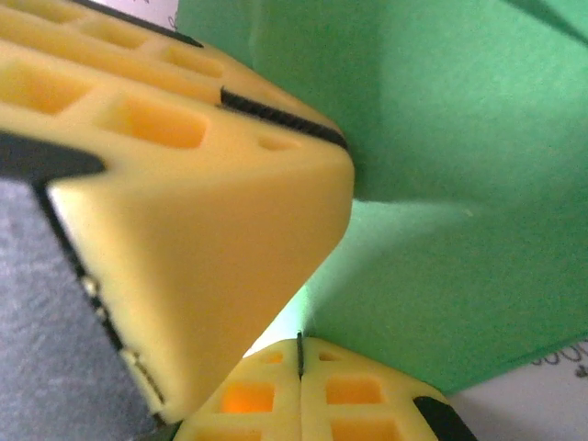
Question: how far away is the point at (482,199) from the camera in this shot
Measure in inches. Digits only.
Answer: 2.0

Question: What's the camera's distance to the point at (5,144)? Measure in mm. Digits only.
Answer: 27

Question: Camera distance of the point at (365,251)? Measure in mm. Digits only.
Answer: 69

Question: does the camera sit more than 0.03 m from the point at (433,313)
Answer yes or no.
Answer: yes

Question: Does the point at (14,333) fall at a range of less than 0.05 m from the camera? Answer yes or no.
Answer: yes

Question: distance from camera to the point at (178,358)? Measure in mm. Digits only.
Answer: 39

